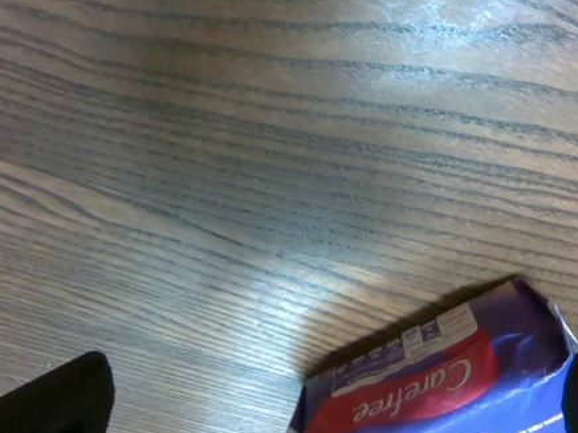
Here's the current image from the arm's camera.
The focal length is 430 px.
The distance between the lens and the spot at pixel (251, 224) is 188 millimeters.
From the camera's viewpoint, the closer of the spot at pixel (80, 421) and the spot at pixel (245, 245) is the spot at pixel (80, 421).
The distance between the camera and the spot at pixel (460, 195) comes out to 175 millimeters.
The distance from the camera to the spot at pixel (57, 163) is 182 millimeters.
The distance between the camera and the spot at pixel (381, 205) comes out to 180 millimeters.
